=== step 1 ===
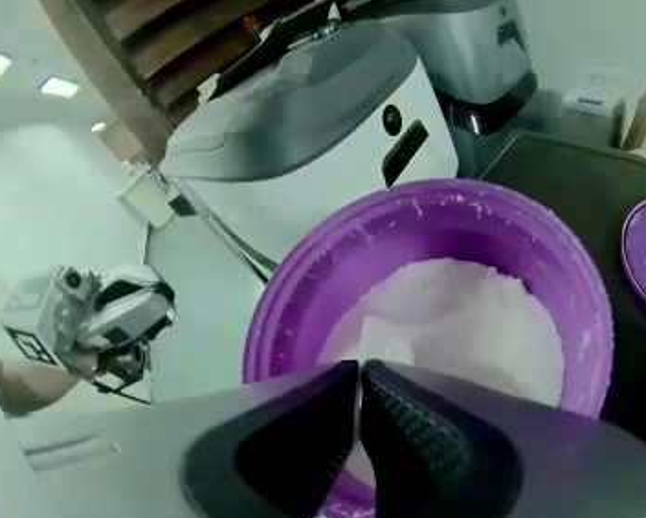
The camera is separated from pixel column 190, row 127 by 0.47 meters.
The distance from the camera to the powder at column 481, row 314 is 0.15 meters.
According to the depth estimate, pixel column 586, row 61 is 0.60 meters from the camera.
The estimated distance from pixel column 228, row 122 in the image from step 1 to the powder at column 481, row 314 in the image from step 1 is 0.39 meters.
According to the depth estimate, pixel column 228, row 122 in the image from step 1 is 0.36 meters from the camera.
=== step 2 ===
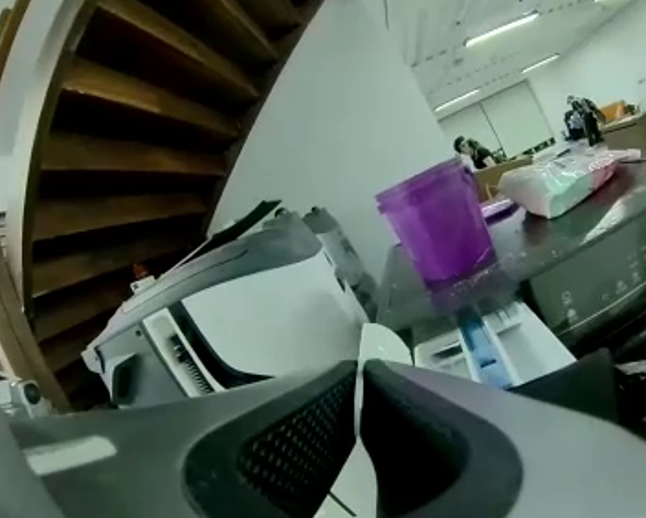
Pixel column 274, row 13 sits 1.25 meters from the camera.
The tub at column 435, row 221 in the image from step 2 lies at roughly 0.38 meters from the camera.
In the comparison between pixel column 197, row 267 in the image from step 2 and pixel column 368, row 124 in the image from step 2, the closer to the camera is pixel column 197, row 267 in the image from step 2.
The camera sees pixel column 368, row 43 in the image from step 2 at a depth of 1.44 meters.
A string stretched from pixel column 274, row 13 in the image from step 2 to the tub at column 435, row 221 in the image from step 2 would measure 1.67 meters.
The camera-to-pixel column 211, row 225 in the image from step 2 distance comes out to 1.92 meters.
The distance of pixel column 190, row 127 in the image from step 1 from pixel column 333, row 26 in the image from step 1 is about 0.32 meters.
